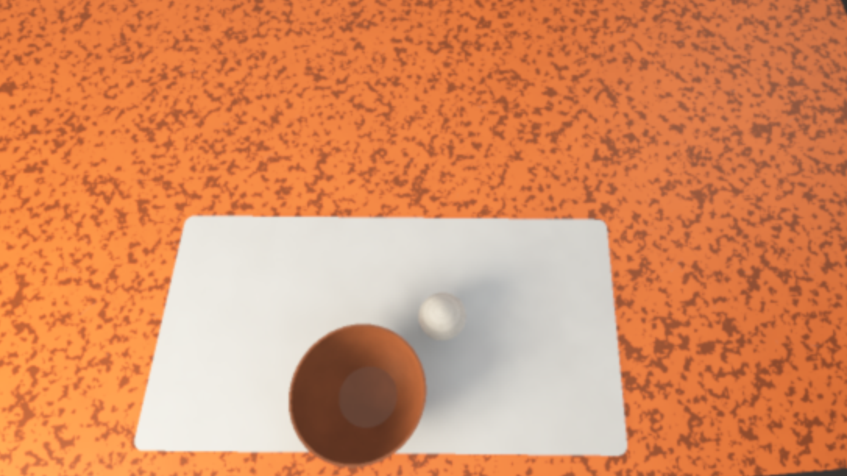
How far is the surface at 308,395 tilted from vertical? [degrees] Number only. 29
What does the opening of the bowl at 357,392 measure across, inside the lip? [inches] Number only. 5.5
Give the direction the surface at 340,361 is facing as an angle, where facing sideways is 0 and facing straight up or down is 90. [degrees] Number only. 38
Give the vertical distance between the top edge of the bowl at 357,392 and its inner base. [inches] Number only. 2.4
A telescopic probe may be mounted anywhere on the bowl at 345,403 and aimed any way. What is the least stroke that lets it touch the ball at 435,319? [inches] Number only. 1.2
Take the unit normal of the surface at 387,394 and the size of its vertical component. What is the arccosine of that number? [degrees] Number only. 1
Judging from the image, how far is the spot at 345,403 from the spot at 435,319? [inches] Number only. 5.8
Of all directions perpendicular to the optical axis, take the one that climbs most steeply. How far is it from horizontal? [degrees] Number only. 21
